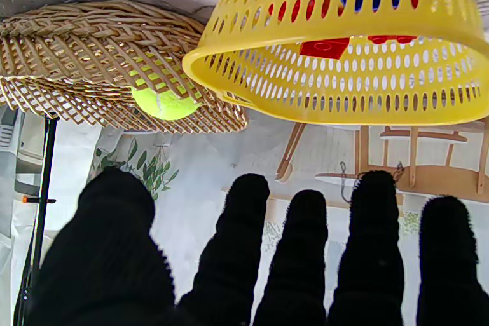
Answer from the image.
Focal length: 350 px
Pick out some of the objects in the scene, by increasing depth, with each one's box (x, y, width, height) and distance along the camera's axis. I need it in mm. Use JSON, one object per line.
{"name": "red toy block", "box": [300, 38, 50, 22], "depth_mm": 251}
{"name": "yellow tennis ball", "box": [132, 88, 68, 33], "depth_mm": 302}
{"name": "green potted plant", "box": [96, 139, 83, 61], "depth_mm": 954}

